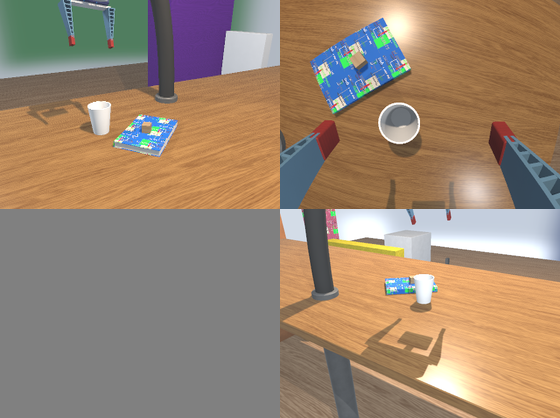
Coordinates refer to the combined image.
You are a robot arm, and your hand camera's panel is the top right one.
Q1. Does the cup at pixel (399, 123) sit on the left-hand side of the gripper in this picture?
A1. yes

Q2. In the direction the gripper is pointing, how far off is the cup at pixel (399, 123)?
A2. ~21.8 centimetres

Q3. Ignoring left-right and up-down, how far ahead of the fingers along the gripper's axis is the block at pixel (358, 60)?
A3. ~21.5 centimetres

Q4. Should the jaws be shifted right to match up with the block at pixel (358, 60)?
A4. no

